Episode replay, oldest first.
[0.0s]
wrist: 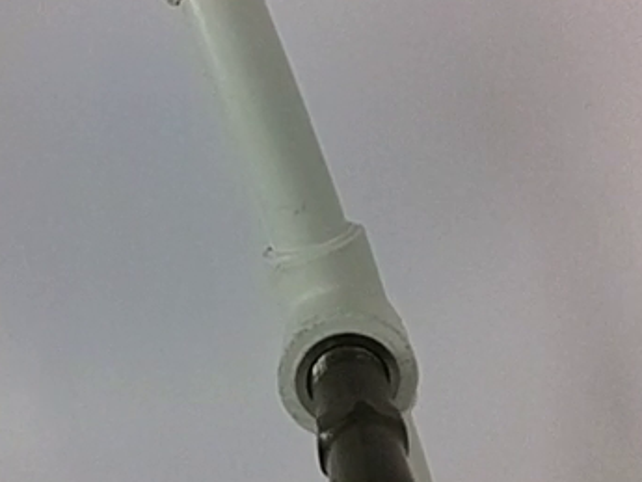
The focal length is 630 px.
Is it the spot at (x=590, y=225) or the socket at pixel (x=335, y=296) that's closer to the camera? The socket at pixel (x=335, y=296)
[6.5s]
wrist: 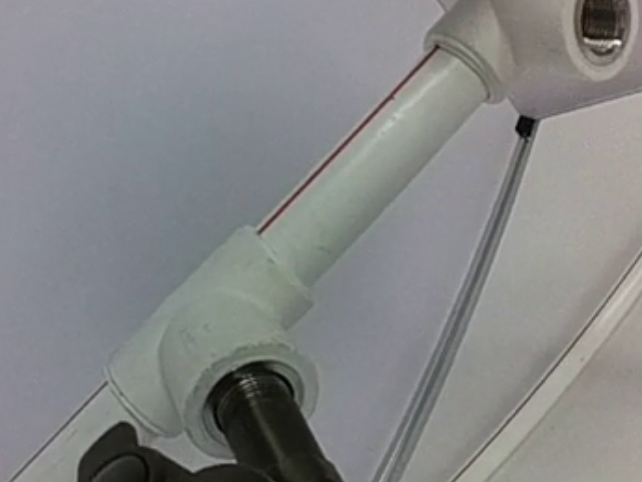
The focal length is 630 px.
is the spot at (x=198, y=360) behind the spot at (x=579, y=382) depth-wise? No
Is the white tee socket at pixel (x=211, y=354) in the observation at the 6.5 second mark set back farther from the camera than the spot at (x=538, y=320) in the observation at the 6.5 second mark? No
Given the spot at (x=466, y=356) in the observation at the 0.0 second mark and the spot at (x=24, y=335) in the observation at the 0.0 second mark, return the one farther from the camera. The spot at (x=24, y=335) in the observation at the 0.0 second mark
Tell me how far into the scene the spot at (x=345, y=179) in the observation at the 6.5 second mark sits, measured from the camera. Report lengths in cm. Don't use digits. Nineteen centimetres
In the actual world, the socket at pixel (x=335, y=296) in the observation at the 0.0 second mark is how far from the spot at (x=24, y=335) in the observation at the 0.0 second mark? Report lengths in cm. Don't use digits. Fifty-three centimetres
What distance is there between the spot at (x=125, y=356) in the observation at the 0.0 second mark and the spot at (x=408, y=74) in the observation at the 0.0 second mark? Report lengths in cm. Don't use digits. Thirty-seven centimetres
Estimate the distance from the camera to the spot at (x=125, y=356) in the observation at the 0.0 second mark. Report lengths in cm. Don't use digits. Fifty-seven centimetres
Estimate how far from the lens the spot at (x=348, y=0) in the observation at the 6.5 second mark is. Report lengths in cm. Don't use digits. Seventy centimetres
